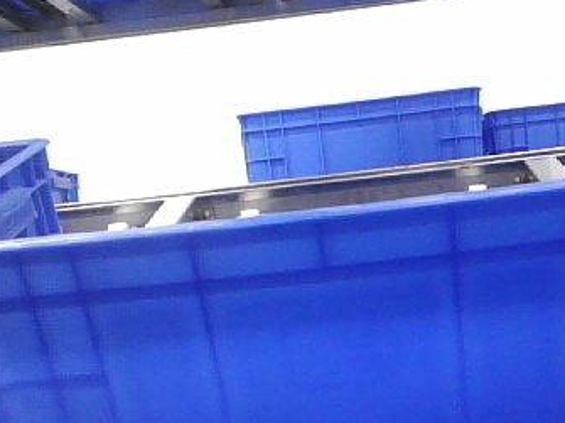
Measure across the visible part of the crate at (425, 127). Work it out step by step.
True size ~ 37.7 cm
Opposite edges: (245, 149), (481, 121)
Size in pixels = sqrt((481 - 245)**2 + (149 - 121)**2) = 238 px
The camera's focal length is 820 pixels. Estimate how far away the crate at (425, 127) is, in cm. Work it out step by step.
Depth = focal length * true size / size in pixels = 820 * 37.7 / 238 = 129.9 cm
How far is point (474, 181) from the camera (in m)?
1.022
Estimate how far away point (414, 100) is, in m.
1.296
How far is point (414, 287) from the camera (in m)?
0.436
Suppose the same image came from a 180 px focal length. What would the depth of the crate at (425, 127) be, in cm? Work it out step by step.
Depth = focal length * true size / size in pixels = 180 * 37.7 / 238 = 28.5 cm
